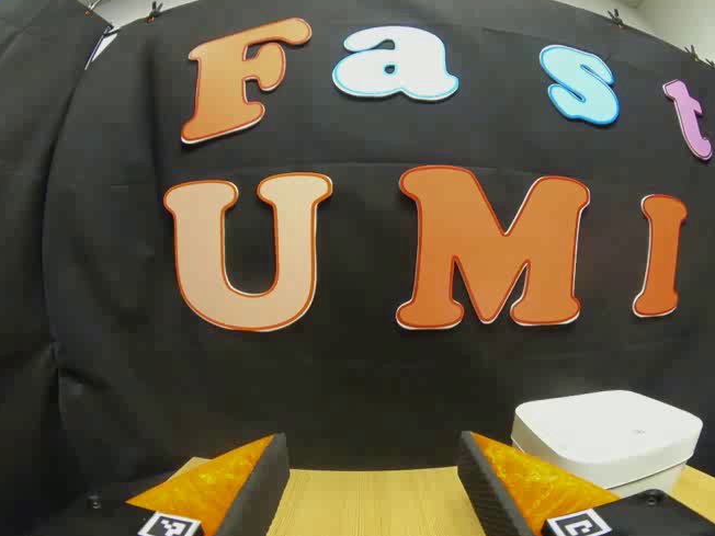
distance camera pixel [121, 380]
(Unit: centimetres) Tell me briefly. Looking through the camera, pixel [121, 380] is about 61.7cm away.
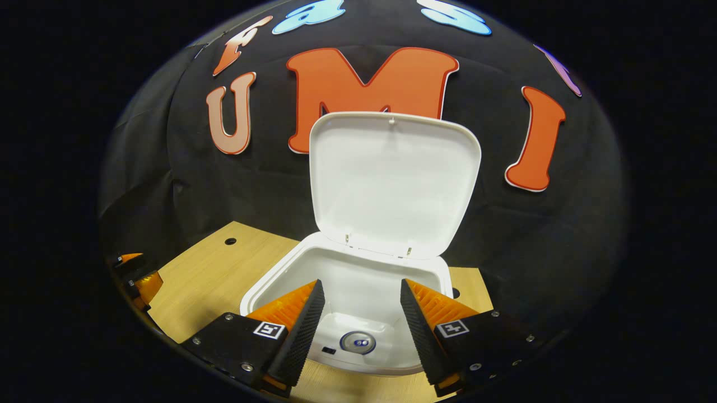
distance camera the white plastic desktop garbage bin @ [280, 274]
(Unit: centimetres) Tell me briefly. Looking through the camera, the white plastic desktop garbage bin @ [280, 274] is about 17.6cm away.
